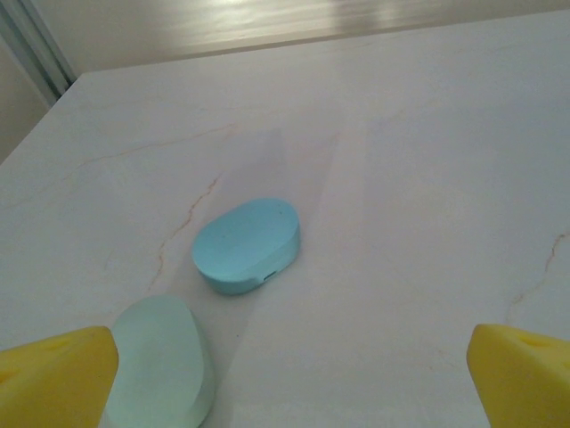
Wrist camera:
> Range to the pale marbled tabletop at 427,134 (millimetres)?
Around 256 mm.
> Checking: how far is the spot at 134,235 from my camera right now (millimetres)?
225 mm.
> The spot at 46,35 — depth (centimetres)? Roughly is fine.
I'd estimate 41 cm.
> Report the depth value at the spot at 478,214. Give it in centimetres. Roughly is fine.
That's 20 cm.
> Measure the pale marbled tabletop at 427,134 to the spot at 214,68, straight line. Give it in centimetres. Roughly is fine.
Roughly 25 cm.
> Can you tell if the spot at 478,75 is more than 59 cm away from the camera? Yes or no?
no
